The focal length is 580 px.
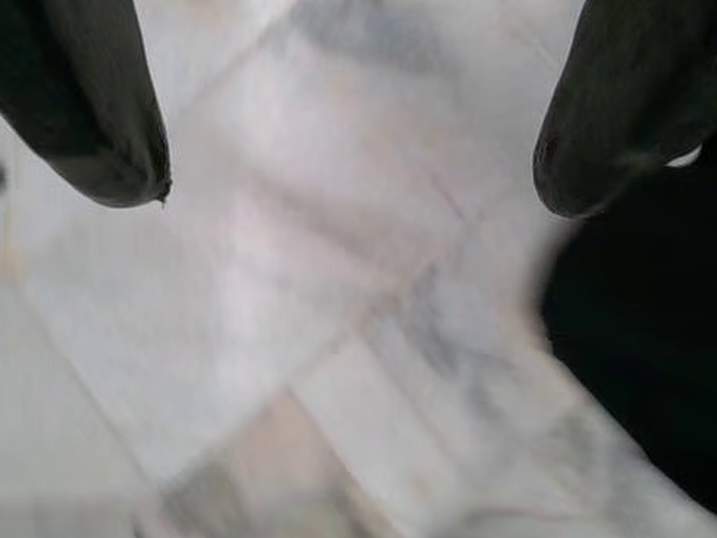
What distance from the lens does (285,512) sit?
770 millimetres

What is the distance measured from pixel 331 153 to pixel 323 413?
0.32 m

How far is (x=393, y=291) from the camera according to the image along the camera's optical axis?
2.265ft

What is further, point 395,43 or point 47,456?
point 47,456

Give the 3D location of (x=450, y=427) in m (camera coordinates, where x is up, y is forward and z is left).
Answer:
(-0.198, 0.747, -0.115)

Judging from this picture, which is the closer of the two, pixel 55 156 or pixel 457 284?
pixel 55 156

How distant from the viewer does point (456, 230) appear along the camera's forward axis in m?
0.68

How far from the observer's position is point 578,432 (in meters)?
0.77

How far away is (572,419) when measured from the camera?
2.499 ft

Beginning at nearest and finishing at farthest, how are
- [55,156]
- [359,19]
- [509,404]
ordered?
[55,156] → [359,19] → [509,404]

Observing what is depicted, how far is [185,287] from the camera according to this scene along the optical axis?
68.2 cm

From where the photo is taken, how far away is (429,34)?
24.03 inches

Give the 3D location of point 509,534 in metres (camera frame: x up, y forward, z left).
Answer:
(-0.363, 0.815, -0.206)

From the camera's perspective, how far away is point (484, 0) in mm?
605

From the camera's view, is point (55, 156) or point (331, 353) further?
point (331, 353)

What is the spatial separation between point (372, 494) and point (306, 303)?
276 millimetres

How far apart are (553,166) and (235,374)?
0.65 meters

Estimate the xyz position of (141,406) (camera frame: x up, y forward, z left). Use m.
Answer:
(-0.170, 0.723, 0.268)

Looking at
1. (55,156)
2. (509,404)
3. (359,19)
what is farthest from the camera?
(509,404)

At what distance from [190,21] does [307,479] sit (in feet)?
1.85

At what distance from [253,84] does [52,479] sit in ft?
1.89

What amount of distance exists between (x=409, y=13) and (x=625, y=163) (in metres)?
0.58

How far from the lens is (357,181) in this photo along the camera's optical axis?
0.66 m
